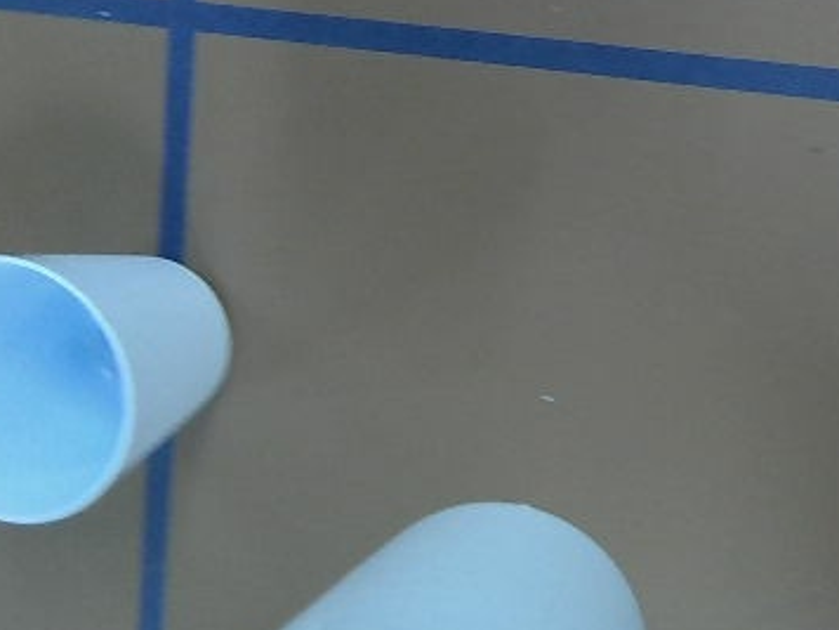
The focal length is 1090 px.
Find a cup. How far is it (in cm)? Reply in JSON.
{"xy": [41, 373], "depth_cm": 36.1}
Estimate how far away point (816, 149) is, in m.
0.345
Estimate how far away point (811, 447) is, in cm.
35.7
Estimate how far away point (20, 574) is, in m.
0.413
